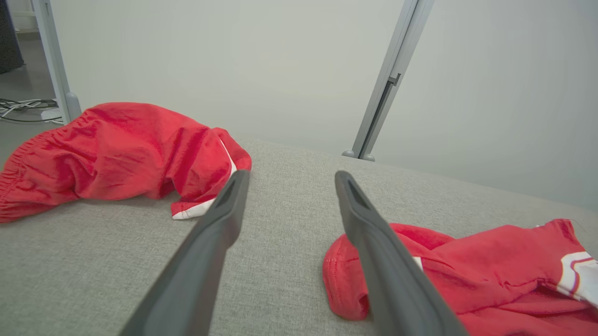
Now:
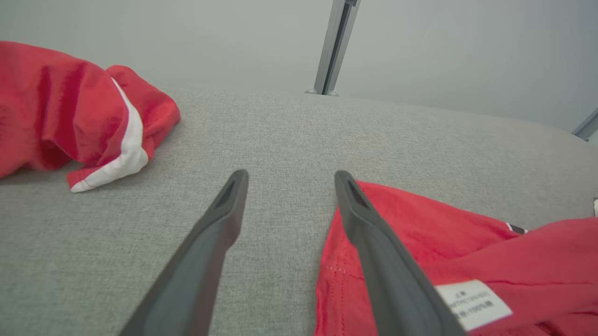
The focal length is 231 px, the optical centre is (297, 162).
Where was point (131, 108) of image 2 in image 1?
[232, 163]
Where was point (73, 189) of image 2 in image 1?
[174, 216]
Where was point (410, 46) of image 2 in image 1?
[445, 121]
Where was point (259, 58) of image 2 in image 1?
[306, 119]
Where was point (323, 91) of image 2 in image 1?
[360, 153]
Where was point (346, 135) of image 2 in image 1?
[385, 200]
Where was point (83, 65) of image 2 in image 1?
[205, 130]
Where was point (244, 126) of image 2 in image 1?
[299, 182]
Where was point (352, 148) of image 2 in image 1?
[390, 213]
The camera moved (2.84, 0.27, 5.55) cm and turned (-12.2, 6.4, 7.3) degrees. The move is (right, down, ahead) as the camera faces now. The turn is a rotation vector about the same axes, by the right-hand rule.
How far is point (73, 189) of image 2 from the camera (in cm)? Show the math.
Match in image 1: (174, 216)
Lens distortion: too large to triangulate
Depth ≈ 17.5 cm
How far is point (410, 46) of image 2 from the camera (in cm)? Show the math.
Match in image 1: (445, 121)
Lens distortion: small
With the camera's turn undone = (445, 121) rotated by (12.2, -6.4, -7.3) degrees = (410, 54)
Parallax in y = 54 − 46 = 8 px, too small to triangulate
Depth ≈ 64.0 cm
